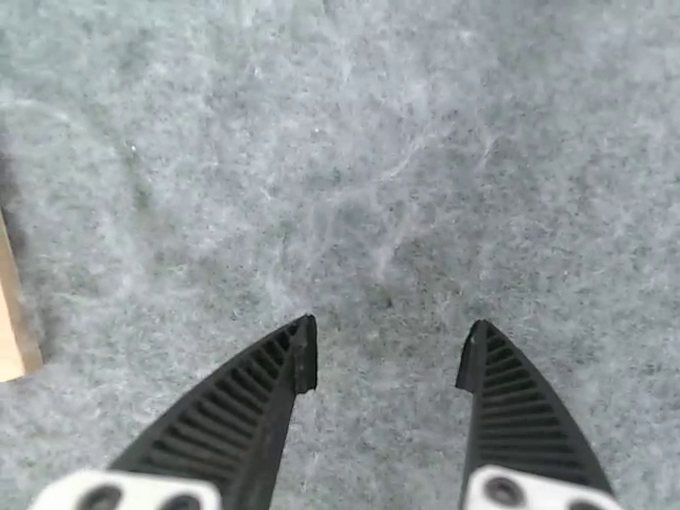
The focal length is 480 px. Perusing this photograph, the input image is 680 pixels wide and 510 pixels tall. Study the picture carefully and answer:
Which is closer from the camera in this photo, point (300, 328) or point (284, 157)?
point (300, 328)

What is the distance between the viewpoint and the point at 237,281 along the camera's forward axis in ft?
0.495

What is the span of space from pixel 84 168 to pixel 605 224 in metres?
0.165

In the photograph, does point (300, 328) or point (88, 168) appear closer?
point (300, 328)

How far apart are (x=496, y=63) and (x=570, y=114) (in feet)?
0.094

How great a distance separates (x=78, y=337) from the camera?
14.9cm

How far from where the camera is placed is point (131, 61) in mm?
149

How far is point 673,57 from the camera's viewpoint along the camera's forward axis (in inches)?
6.11

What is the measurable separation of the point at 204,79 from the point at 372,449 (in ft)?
0.417

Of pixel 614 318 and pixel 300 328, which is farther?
pixel 614 318

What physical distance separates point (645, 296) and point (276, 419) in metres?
0.129

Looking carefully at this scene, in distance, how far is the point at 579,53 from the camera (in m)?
0.154

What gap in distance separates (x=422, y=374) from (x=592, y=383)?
56 millimetres

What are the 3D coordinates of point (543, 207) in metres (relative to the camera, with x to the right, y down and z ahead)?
(0.067, -0.013, 0.156)

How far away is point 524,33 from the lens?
0.501 feet

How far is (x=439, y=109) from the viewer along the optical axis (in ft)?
0.499

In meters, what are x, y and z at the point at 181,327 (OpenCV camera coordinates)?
(-0.048, 0.024, 0.151)

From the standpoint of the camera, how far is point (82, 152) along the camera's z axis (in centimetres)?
14.8

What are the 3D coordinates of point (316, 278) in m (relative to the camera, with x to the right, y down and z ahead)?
(-0.006, 0.009, 0.152)

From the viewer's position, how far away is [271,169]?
15.1 centimetres

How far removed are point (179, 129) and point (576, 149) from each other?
0.126m
